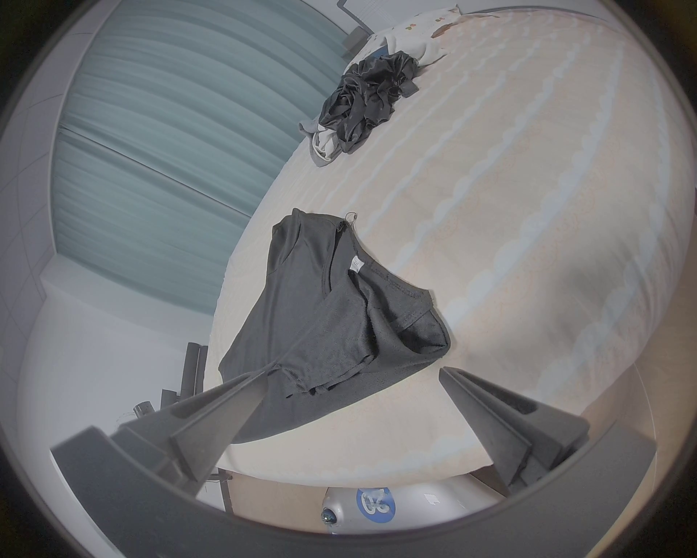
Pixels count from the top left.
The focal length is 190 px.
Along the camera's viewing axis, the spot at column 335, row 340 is 18.9cm out.
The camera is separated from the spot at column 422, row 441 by 10.7cm.
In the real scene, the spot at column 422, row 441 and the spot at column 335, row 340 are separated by 12.2cm, point to point.
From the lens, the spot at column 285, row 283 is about 34.4cm away.
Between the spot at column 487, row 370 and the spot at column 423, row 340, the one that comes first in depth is the spot at column 487, row 370.
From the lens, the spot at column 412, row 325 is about 14.5cm away.
